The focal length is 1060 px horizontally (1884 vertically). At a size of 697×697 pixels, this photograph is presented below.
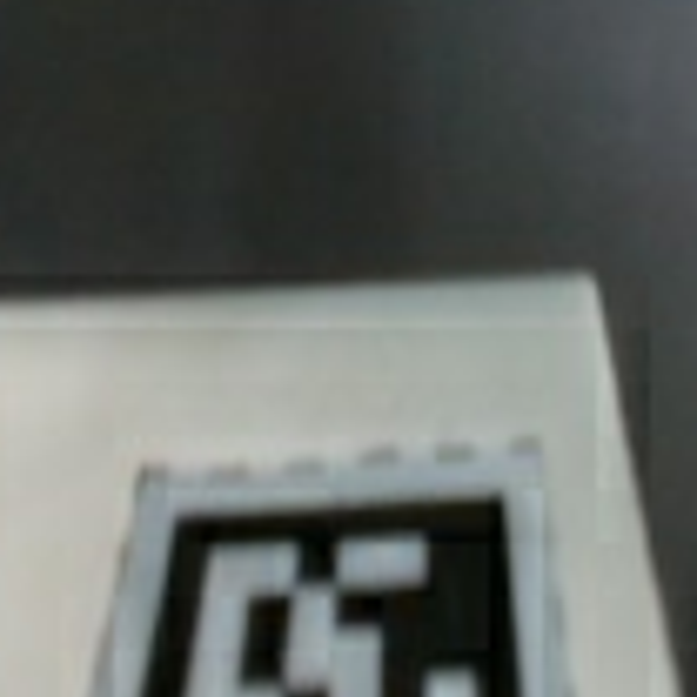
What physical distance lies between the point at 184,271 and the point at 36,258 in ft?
0.062

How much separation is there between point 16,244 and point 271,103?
0.116ft

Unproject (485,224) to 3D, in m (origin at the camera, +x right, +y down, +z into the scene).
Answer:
(0.019, -0.010, 0.145)

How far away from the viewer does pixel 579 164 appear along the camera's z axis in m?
0.143

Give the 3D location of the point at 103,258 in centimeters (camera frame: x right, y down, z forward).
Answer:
(-3.2, -0.7, 14.5)

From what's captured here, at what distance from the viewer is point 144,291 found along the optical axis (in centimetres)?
14.6

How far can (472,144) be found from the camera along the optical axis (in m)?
0.142

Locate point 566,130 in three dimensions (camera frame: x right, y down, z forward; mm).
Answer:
(30, -17, 142)

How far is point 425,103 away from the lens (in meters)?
0.141

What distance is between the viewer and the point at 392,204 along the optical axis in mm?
144

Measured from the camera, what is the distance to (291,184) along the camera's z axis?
0.143 m

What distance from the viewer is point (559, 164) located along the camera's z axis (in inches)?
5.64

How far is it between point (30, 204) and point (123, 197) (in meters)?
0.012

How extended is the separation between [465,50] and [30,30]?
0.055 meters

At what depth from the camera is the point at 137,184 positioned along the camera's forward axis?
5.62 inches

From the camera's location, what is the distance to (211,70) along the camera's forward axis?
139 mm

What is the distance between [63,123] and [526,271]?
0.062 m
